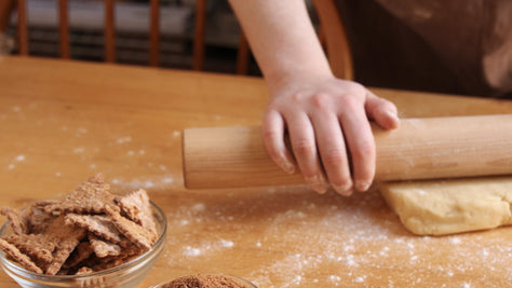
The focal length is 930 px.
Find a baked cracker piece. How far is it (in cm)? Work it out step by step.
Position in the image: (84, 199)
Edge pixels: (45, 210), (109, 188)
Size in pixels = √((109 − 45)² + (210 − 188)²) = 68 px
True size ≈ 5.3 cm
Depth = focal length × true size ÷ size in pixels = 930 × 5.3 ÷ 68 = 72.5 cm
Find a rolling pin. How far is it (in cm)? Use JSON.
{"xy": [413, 150], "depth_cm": 83.9}
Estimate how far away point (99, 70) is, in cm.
112.9
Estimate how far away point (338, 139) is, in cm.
80.4
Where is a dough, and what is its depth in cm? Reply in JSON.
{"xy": [473, 203], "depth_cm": 82.9}
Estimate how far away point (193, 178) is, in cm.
83.8
